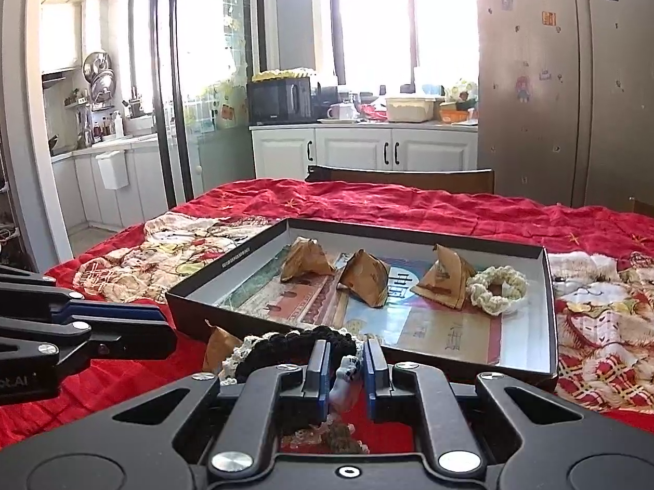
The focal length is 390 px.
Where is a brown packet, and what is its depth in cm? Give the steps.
Pixel: (443, 282)
Opposite edges: (435, 301), (456, 252)
Size in the image = sqrt((456 - 435)^2 + (301 - 252)^2) = 53 px
Real size ≈ 5.1 cm
Depth = focal length * real size / size in the image = 390 * 5.1 / 53 = 37.5 cm
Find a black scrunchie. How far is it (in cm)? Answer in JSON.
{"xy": [293, 348], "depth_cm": 13.7}
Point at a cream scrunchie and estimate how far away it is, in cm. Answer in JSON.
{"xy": [512, 280], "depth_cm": 35.2}
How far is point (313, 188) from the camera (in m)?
0.76
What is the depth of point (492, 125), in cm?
135.4
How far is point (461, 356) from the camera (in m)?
0.28
